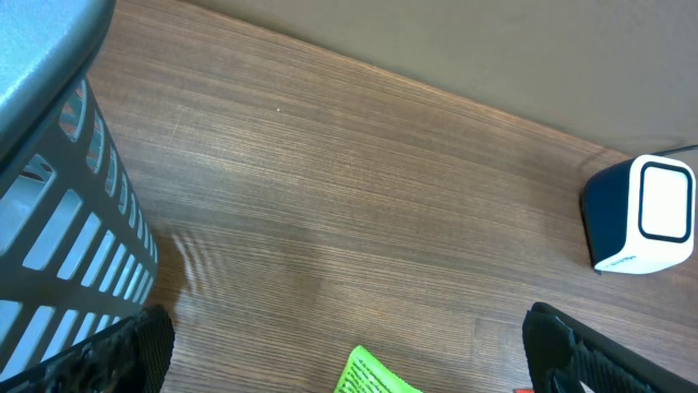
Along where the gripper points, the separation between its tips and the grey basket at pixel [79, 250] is 2.2 inches.
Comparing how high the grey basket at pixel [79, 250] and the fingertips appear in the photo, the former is higher.
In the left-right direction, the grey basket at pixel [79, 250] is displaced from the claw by 4.6 inches to the left.
